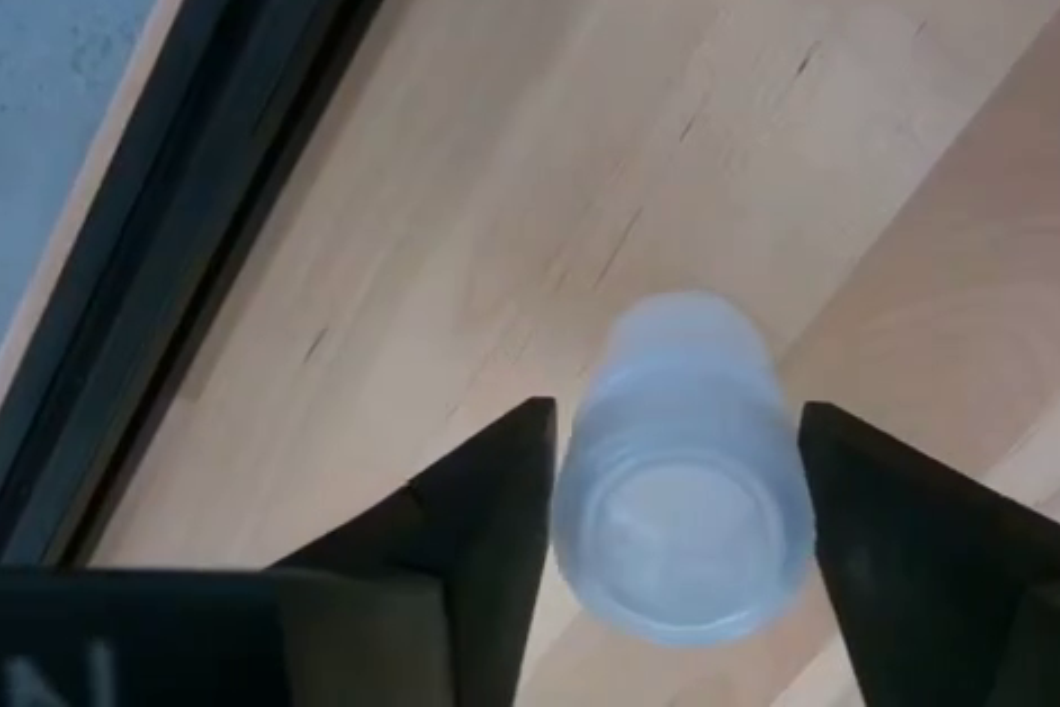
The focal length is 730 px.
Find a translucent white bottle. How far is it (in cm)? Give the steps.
Pixel: (680, 500)
Opposite edges: (563, 469), (802, 469)
Size in the image = 802 - 563 = 239 px
Real size ≈ 3.0 cm
Distance = focal length · real size / size in the image = 730 · 3.0 / 239 = 9.2 cm
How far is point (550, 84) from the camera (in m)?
0.129
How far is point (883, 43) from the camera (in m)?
0.122
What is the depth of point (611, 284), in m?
0.137
